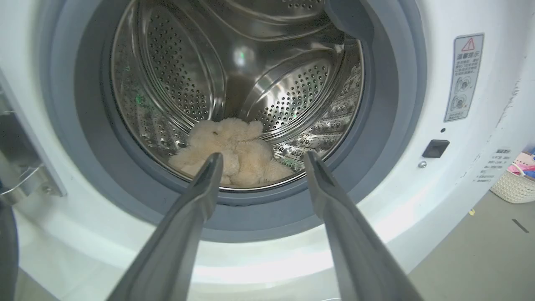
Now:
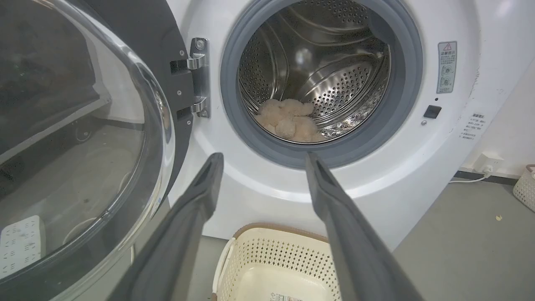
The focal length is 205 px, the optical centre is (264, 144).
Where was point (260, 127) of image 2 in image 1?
[177, 176]
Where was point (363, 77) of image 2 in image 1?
[322, 78]
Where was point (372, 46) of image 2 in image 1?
[330, 38]
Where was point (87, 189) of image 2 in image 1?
out of view
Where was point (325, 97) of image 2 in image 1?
[279, 105]
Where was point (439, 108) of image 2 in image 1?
[445, 143]
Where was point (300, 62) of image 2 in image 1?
[241, 64]
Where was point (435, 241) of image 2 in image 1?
hidden
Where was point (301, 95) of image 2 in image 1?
[249, 106]
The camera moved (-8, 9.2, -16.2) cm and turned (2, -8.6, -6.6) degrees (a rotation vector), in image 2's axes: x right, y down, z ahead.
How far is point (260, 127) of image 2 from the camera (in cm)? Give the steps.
Match in image 1: (177, 176)
Lens distortion: small
Corrected for the turn = (177, 176) rotated by (-2, 8.6, 6.6) degrees = (208, 173)
Parallax in x = 208 − 260 = -52 px
Pixels from centre = 208 − 264 = -56 px
Depth = (focal length × move right − pixels from centre × move ahead) ÷ parallax = (205 × (-8) − (-56) × (-16.2)) ÷ (-52) = (-1640 − 907.2) ÷ (-52) = -2547.2 ÷ (-52) = 49.0 cm
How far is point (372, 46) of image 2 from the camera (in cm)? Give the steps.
Match in image 1: (330, 38)
Lens distortion: small
Corrected for the turn = (330, 38) rotated by (-2, 8.6, 6.6) degrees = (377, 51)
Parallax in x = 377 − 372 = 5 px, too small to triangulate
Estimated depth ≈ 63.4 cm
